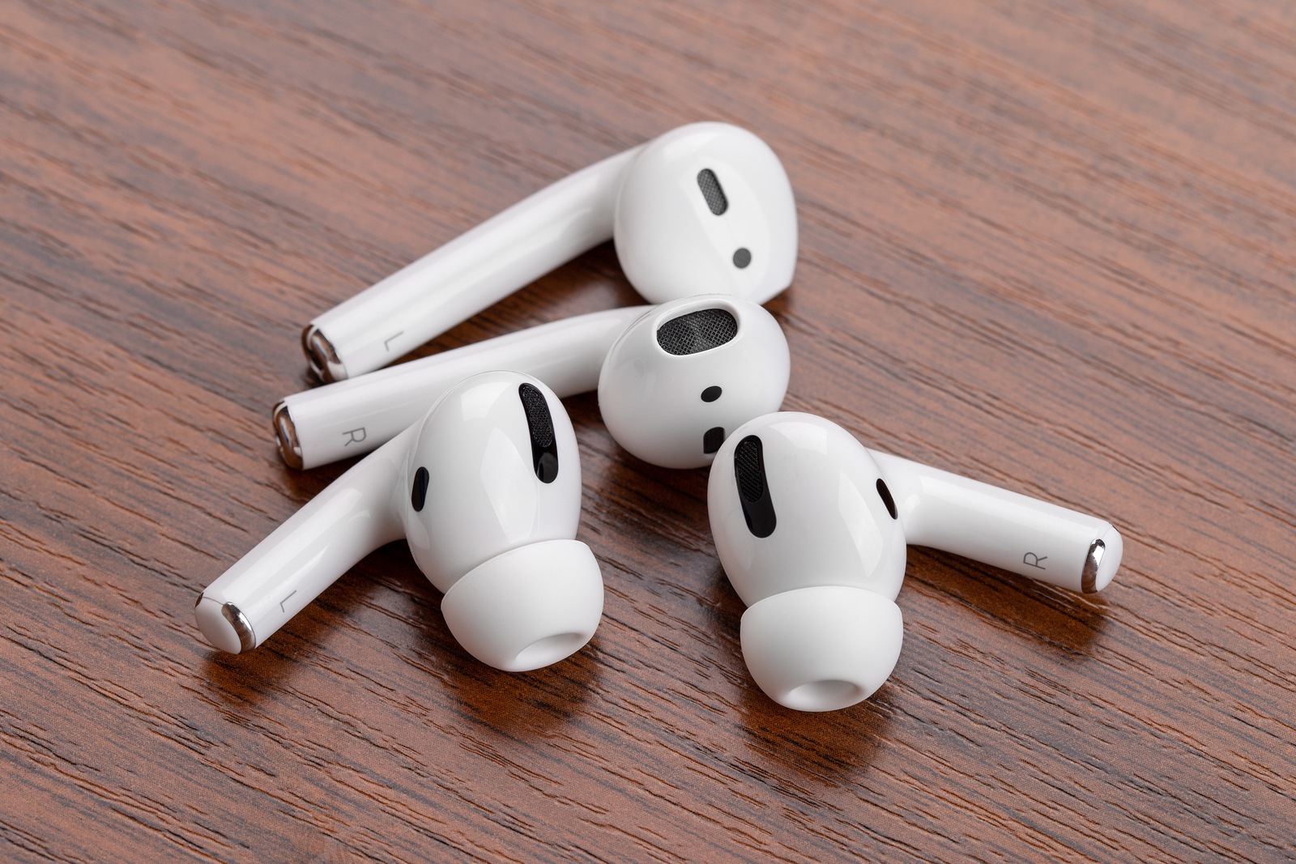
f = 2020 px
Checking: how far is the wireless earbud at pixel (585, 352) from my camera right now?

approximately 6.2 in

How far is the earbud stem at pixel (434, 376) from me, looking through this camera?

approximately 6.1 in

What is the Euclidean distance between the silicone ear tip at pixel (528, 605) and the earbud stem at pixel (434, 376)?

approximately 0.9 in

At what distance from the camera does pixel (770, 729) appear?

approximately 5.7 in

